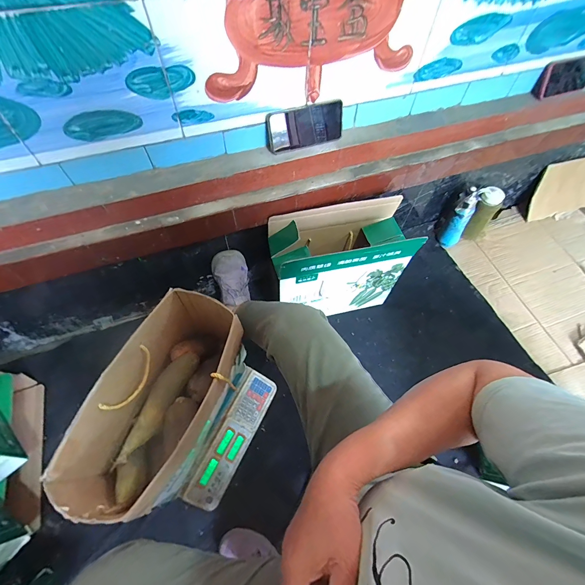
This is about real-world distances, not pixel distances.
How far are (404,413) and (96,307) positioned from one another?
2.710 ft

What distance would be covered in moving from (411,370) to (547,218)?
787 millimetres

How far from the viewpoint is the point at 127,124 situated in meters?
0.512

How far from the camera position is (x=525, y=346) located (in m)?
0.912

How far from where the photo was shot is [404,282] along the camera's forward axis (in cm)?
100.6

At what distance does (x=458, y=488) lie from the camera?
0.233 m

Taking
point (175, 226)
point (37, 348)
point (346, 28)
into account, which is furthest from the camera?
point (37, 348)

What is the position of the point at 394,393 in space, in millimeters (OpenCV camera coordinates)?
(292, 289, 869)

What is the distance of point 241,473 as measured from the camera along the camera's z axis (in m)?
0.730

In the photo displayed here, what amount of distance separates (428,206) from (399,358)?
0.498 metres

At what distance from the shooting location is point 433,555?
0.686 feet

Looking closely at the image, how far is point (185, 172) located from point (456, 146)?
0.615 meters

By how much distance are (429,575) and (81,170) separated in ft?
2.383

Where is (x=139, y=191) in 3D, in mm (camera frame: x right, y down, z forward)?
(-296, -195, 585)

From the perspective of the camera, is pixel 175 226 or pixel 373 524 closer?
pixel 373 524

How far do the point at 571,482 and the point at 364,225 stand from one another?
0.710 metres

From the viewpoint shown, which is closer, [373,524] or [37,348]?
[373,524]

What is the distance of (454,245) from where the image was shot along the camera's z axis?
3.450 feet

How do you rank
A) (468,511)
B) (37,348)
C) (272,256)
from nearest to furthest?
(468,511), (272,256), (37,348)

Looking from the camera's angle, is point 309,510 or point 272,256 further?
point 272,256

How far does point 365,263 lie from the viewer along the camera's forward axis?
0.737 metres

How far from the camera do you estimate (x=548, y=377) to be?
0.867m

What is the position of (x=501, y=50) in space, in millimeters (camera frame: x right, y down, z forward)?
(423, -490, 612)
